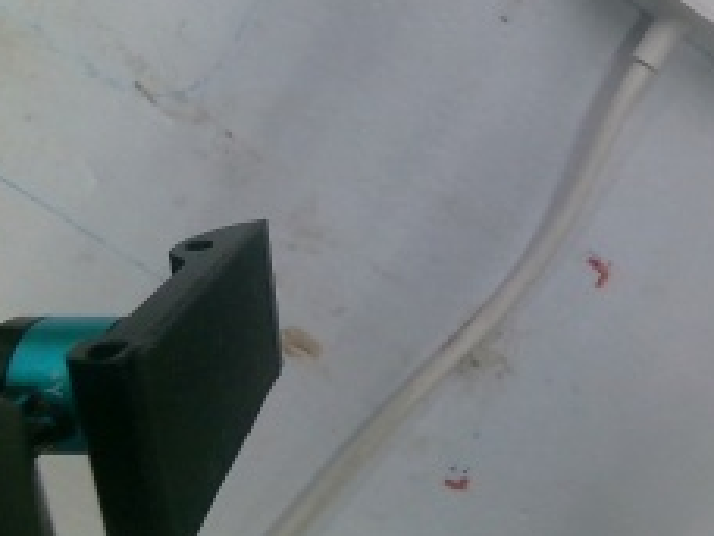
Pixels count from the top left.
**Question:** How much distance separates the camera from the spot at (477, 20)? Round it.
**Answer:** about 22 centimeters

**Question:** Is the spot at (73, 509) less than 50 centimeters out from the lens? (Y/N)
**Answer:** Y

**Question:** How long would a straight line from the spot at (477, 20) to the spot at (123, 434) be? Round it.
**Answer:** about 19 centimeters

